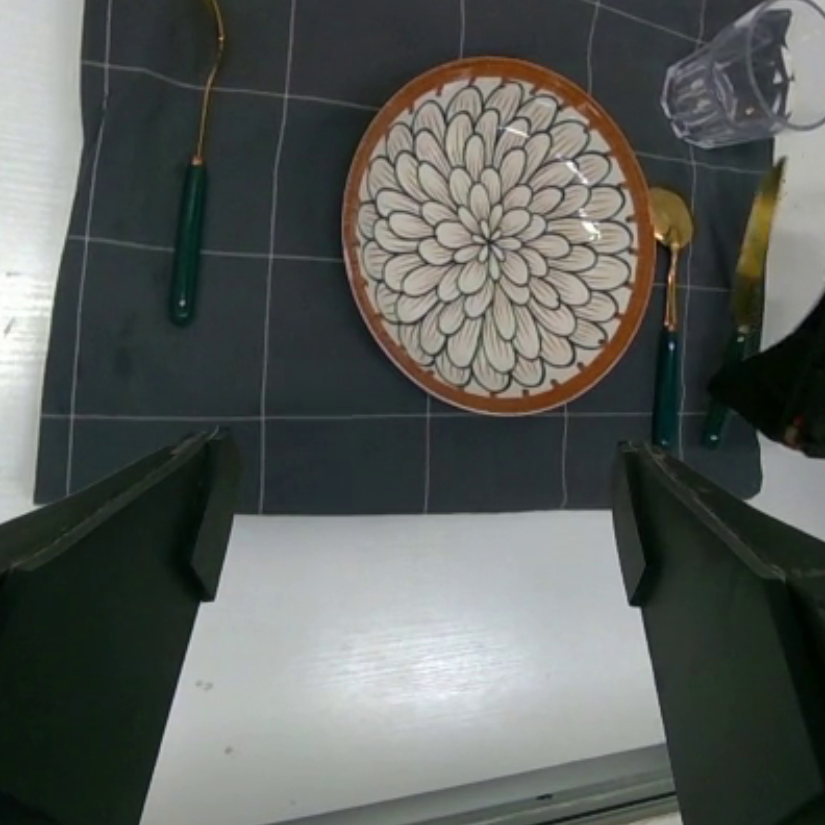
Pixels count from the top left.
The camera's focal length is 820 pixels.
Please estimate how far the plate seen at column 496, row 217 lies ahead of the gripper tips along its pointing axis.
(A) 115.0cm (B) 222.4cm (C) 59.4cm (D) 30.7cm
(D)
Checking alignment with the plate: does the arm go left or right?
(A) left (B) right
(B)
